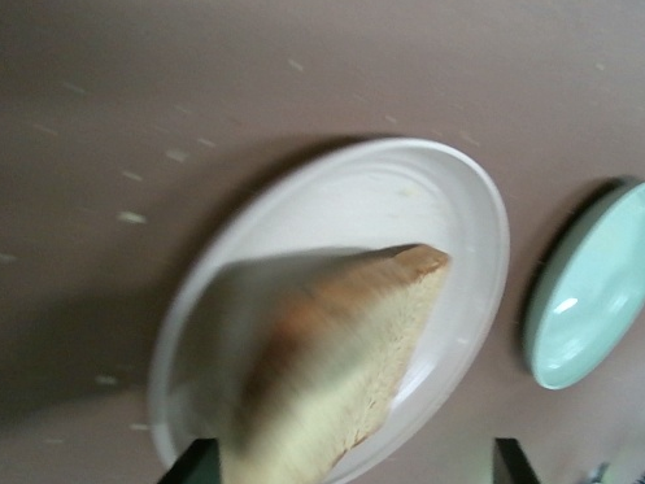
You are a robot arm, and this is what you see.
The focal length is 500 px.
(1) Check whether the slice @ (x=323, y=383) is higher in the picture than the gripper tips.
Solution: Yes.
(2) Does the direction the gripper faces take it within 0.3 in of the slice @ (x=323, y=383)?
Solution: No.
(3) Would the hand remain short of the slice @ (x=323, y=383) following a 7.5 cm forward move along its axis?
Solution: No.
